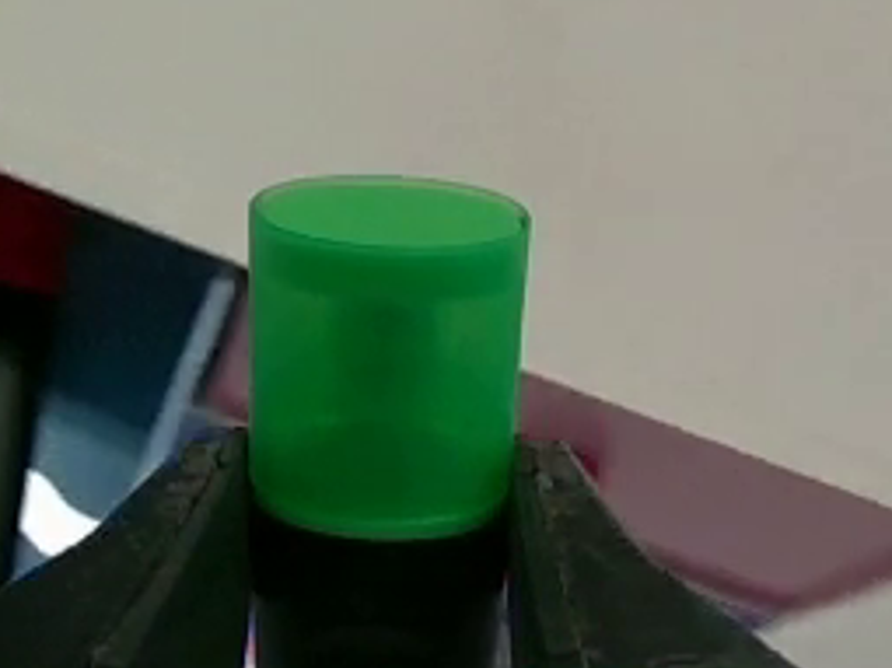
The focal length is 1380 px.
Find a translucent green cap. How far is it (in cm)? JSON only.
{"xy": [383, 281], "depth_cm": 12.3}
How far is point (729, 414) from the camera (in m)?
0.259
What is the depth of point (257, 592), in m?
0.139
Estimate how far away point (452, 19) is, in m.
0.280
